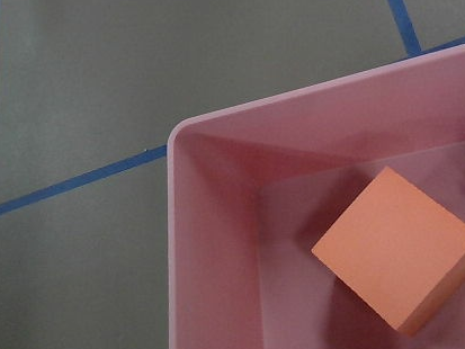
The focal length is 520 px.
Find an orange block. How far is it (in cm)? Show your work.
Position in the image: (402, 251)
Endpoints: (350, 205), (451, 294)
Size in pixels = sqrt((451 - 350)**2 + (294 - 205)**2) = 135 px
Physical size ~ 7.6 cm
Depth = focal length * physical size / size in pixels = 520 * 7.6 / 135 = 29.3 cm
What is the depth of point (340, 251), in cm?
28.1
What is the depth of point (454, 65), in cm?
24.8
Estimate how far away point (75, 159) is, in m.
0.46
